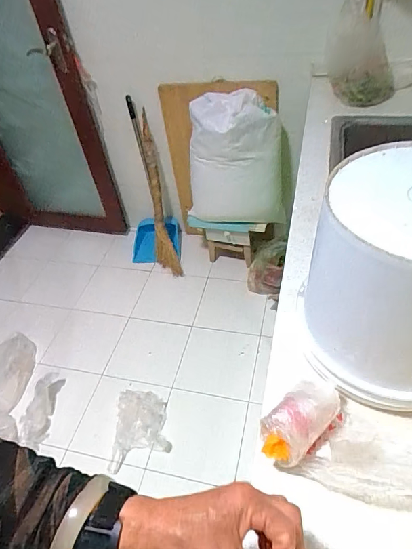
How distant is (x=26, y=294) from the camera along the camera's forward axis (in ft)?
6.51

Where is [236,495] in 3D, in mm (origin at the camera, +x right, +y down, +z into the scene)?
(25, 184, 319)

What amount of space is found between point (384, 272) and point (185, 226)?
5.134 ft

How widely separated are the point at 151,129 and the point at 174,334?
0.89 m

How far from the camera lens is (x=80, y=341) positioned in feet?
6.17

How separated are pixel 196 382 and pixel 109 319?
55.0 cm

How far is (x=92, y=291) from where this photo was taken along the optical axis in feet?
6.47

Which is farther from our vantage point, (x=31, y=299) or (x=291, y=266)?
(x=31, y=299)

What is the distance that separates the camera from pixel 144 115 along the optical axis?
1625mm

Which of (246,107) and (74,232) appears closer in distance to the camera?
(246,107)

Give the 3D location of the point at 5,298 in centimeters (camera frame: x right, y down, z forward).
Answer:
(-102.7, 12.3, 196.1)

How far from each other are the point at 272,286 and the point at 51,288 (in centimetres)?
114.8

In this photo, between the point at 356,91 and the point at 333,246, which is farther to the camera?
the point at 356,91

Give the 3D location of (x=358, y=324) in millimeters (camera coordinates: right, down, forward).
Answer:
(189, 62, 474)

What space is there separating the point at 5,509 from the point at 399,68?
5.077 ft

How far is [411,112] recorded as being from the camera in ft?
3.82

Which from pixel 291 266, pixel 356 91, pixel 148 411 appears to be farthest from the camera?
pixel 148 411

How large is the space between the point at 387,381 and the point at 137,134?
1.55 meters

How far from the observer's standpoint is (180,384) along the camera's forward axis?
152.0 cm

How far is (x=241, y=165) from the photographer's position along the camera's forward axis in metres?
1.48

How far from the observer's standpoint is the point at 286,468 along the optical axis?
465 mm

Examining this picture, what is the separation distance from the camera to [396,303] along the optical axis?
406 millimetres

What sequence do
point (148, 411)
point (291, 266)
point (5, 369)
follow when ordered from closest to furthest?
point (291, 266)
point (148, 411)
point (5, 369)
